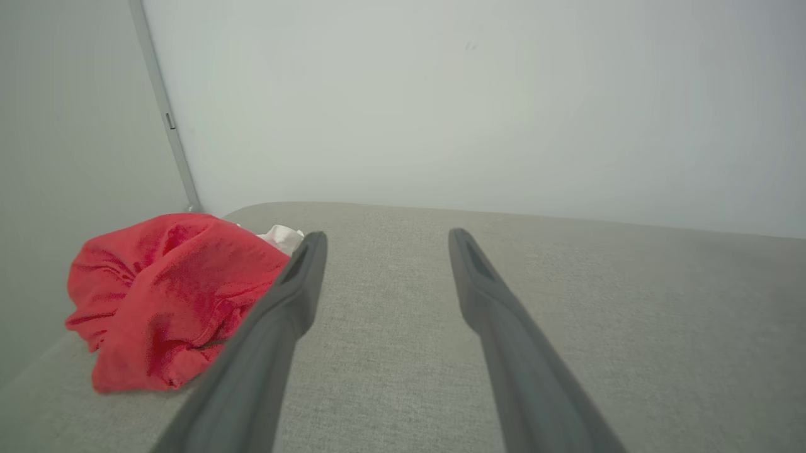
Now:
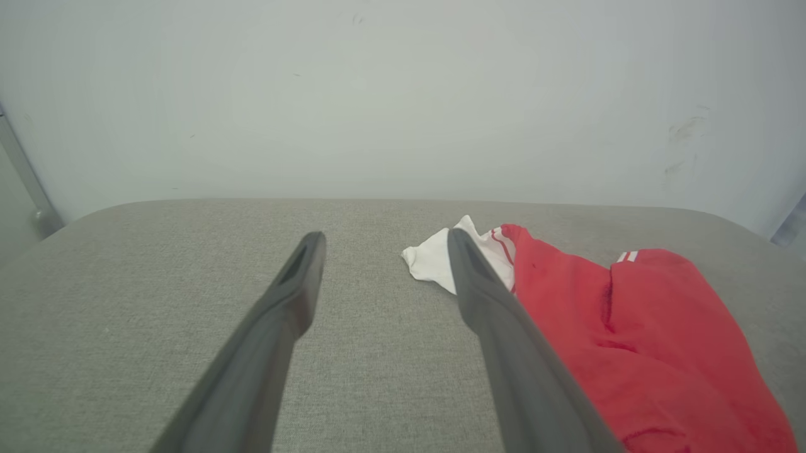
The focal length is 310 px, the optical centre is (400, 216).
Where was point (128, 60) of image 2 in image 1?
[276, 85]
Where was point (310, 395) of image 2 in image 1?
[452, 369]
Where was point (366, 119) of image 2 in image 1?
[471, 137]
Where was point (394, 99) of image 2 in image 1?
[500, 119]
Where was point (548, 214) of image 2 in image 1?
[668, 236]
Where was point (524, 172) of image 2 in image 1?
[632, 195]
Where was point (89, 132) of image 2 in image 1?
[238, 143]
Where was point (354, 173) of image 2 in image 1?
[454, 188]
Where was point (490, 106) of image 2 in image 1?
[599, 125]
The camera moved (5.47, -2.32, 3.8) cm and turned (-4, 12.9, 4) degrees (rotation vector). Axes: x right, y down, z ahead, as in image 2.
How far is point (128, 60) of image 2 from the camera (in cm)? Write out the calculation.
Match in image 1: (276, 85)
Lens distortion: too large to triangulate
Depth by eye ≈ 51.4 cm
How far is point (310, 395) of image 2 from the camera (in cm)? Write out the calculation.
Match in image 1: (452, 369)
Lens distortion: small
Without the rotation = (452, 369) rotated by (4, -12.9, -4) degrees = (391, 339)
Parallax in x = 391 − 310 = 81 px
Pixels from centre = 391 − 400 = -9 px
Depth = (focal length × move right − pixels from centre × move ahead) / parallax = (310 × 5.47 − (-9) × 3.8) / 81 = (1695.7 − (-34.2)) / 81 = 1729.9 / 81 = 21.4 cm
